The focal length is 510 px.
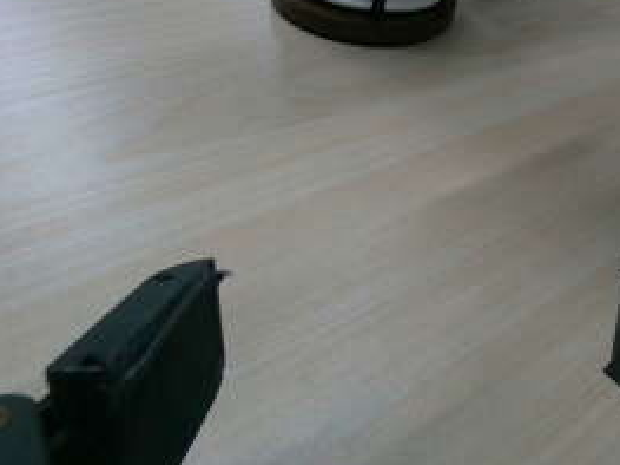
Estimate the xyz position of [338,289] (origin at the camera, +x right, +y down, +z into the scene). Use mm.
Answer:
(9, 18, 159)

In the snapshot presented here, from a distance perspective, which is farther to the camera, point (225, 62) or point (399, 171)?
point (225, 62)

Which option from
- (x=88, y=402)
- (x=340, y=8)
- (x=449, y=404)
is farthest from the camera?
(x=340, y=8)

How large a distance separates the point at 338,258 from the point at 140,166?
8.2 centimetres

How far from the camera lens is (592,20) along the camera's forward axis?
31.4 centimetres

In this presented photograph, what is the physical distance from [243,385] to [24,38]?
8.17 inches

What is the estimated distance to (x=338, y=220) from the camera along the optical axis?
0.591 ft

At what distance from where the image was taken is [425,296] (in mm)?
158

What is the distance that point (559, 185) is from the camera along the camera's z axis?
0.198 m

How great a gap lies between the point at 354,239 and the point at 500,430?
0.076 metres

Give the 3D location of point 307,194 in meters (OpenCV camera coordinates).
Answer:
(0.000, -0.014, 0.188)

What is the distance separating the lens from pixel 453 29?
290 mm

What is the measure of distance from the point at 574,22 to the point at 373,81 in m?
0.162

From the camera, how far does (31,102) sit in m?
0.221

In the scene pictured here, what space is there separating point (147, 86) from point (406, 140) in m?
0.114

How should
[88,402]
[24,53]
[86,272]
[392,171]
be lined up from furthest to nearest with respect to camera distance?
[24,53], [392,171], [86,272], [88,402]

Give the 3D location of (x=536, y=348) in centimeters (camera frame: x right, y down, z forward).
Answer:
(6.8, 3.5, 14.5)

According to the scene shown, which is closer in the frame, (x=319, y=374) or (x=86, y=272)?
(x=319, y=374)

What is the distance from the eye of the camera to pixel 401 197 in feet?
0.622

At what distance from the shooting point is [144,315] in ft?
0.255

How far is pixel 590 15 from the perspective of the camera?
0.318 metres

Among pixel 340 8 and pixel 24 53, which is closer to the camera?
pixel 24 53
